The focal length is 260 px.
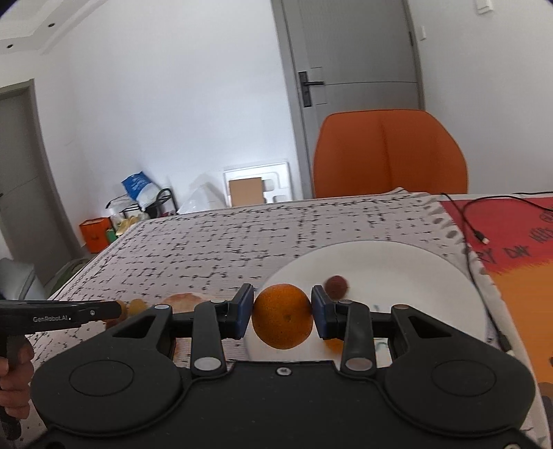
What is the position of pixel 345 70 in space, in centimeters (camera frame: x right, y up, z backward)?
(37.3, 95.5, -132.6)

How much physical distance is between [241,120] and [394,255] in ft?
5.116

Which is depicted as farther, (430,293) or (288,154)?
(288,154)

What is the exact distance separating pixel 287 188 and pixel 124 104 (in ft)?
4.819

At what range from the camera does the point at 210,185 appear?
5.833ft

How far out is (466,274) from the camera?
23.2cm

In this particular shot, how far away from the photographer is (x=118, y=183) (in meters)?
1.894

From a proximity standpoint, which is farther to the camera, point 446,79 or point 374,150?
point 446,79

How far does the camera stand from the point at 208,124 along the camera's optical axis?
5.282 ft

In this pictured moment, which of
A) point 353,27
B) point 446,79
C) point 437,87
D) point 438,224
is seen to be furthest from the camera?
point 353,27

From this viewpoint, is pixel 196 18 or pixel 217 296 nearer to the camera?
pixel 217 296

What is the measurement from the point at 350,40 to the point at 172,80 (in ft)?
3.997

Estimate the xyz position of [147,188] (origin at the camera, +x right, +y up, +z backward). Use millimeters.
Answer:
(-1019, 296, -1728)

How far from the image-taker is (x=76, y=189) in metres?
1.966

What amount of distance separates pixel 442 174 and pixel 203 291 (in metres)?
0.687

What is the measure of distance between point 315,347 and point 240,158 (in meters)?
1.631

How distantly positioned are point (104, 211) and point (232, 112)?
1575mm

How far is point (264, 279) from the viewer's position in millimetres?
304

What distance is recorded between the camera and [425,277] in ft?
0.739

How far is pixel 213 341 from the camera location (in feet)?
0.218

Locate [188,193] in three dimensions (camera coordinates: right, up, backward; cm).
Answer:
(-72.2, 26.3, -186.0)

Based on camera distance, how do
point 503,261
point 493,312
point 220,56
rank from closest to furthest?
point 493,312
point 503,261
point 220,56

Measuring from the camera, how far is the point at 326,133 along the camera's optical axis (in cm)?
66.2
